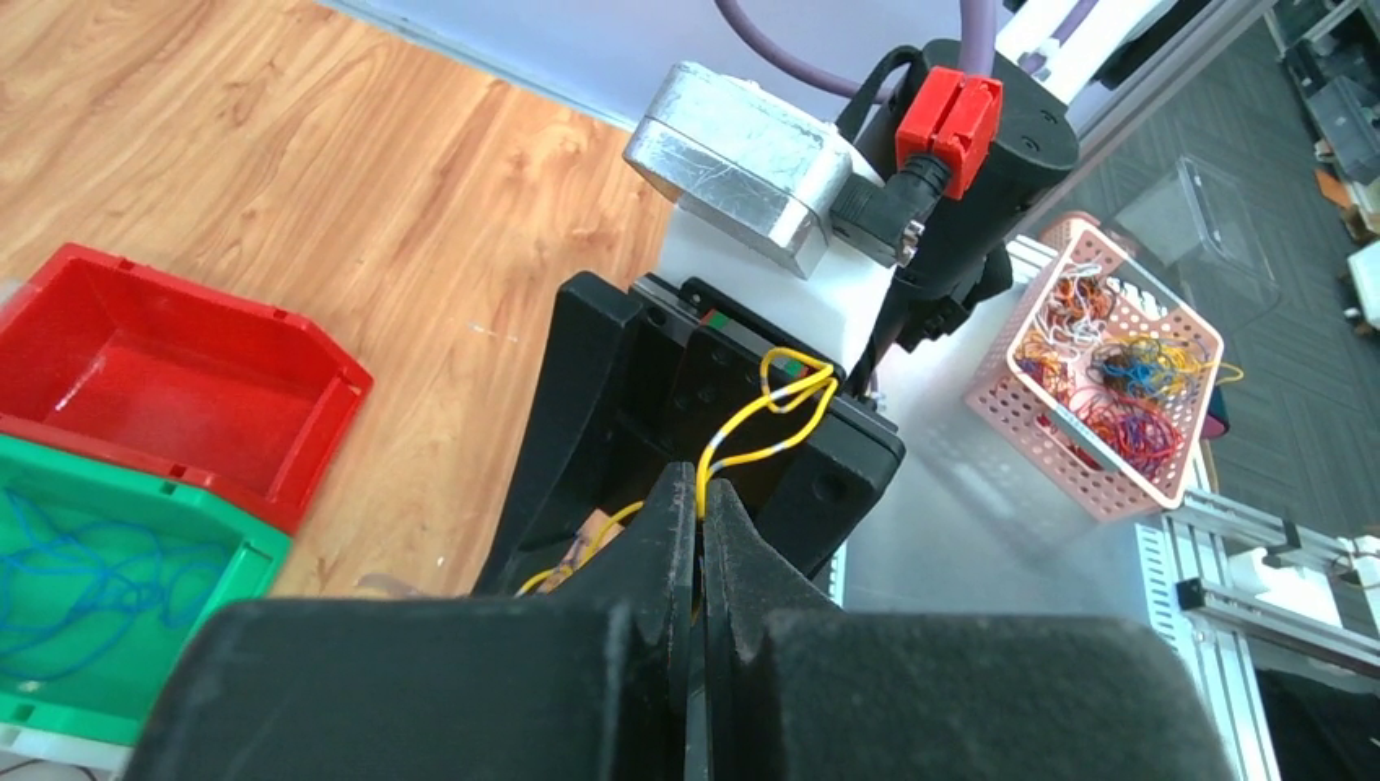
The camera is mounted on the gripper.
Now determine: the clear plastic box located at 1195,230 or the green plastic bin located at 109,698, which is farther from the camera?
clear plastic box
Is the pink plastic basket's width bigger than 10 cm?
yes
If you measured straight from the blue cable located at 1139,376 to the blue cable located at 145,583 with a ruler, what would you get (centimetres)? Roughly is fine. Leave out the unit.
90
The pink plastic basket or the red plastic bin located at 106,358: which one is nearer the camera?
red plastic bin
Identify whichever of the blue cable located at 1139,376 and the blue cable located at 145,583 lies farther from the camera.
blue cable located at 1139,376
